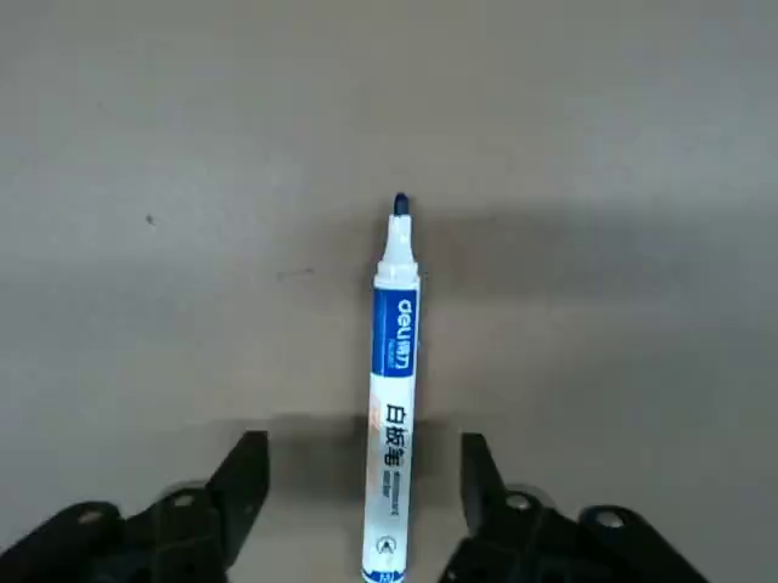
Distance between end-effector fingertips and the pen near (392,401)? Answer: 0.9 inches
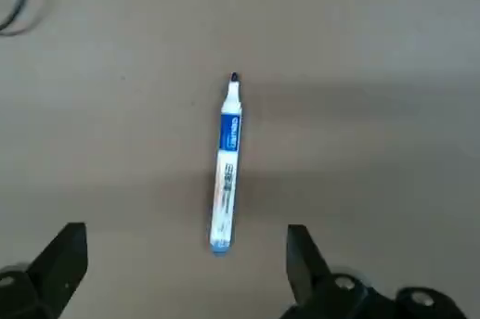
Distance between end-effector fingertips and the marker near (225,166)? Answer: 4.5 inches
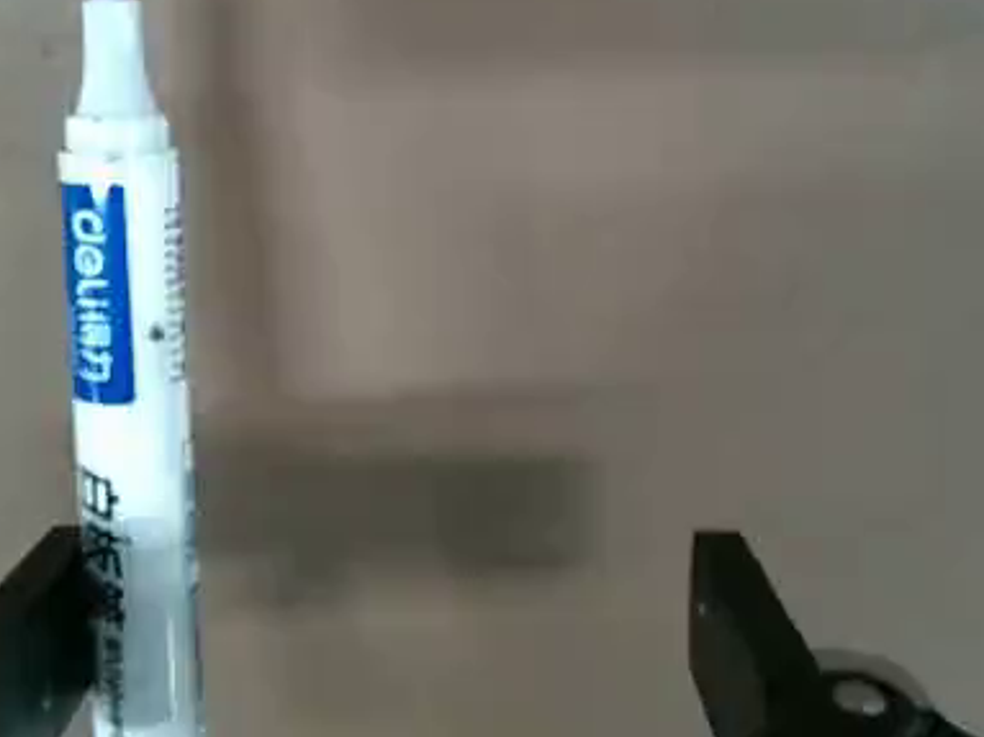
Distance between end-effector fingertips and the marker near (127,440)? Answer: 2.1 inches
